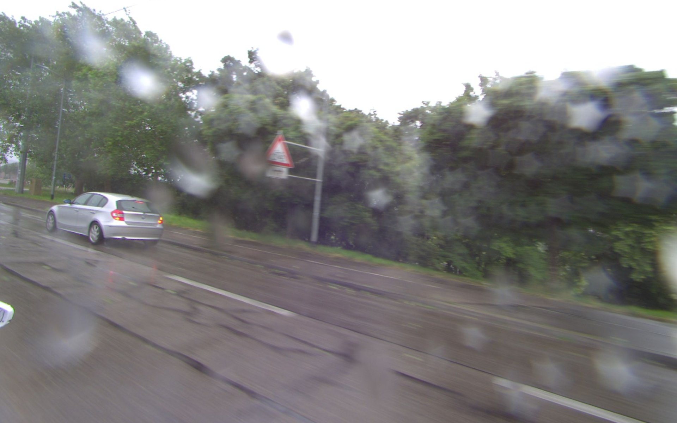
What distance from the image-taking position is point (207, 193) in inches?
979

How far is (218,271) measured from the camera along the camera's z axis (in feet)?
27.0

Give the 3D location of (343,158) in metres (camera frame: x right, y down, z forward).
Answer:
(0.12, -2.29, 13.28)

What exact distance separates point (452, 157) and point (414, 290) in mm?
4889

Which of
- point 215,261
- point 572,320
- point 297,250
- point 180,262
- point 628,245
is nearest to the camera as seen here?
point 572,320

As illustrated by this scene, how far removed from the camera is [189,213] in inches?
1025

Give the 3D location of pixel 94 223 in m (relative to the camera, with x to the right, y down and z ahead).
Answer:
(-6.67, 0.07, 9.46)

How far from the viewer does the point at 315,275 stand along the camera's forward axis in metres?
9.02

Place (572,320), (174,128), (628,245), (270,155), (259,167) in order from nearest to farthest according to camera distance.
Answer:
(572,320)
(270,155)
(259,167)
(628,245)
(174,128)

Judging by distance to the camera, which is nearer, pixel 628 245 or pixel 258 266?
pixel 258 266

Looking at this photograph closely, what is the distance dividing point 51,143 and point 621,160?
35992 millimetres

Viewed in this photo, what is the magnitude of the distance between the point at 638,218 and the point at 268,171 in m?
10.4

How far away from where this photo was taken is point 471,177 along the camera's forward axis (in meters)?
10.5

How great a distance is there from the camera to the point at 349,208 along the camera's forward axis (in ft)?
45.7

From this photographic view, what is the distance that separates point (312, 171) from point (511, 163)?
7.34 metres

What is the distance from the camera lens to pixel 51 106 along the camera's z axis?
28.9 metres

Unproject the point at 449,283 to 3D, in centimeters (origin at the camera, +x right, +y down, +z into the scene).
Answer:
(302, 167, 966)

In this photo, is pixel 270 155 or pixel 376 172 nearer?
pixel 270 155

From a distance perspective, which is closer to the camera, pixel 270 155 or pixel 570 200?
pixel 570 200

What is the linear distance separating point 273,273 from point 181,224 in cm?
989

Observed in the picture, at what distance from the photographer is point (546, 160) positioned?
8.87m

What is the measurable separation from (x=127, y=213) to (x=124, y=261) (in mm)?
1216

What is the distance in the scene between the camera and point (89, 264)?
7.10 metres
